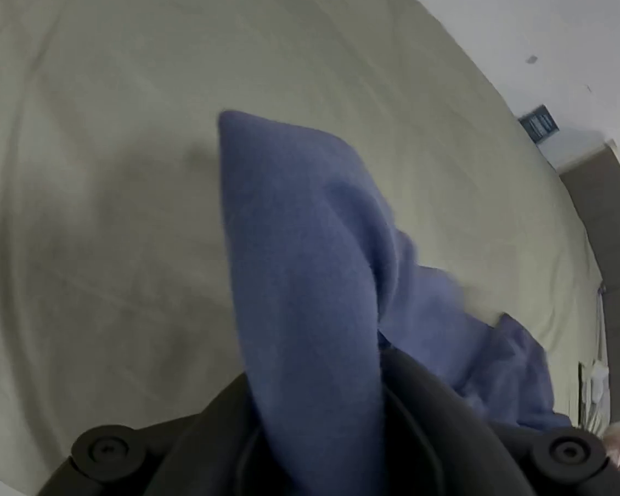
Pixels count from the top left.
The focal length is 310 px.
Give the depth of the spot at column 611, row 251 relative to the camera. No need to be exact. About 0.80m
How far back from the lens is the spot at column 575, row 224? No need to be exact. About 0.91m
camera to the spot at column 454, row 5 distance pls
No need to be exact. About 0.74m
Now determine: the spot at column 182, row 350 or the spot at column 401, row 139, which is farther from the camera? The spot at column 401, row 139
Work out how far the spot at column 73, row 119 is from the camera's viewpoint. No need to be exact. About 0.13m
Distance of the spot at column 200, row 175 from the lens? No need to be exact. About 0.18m
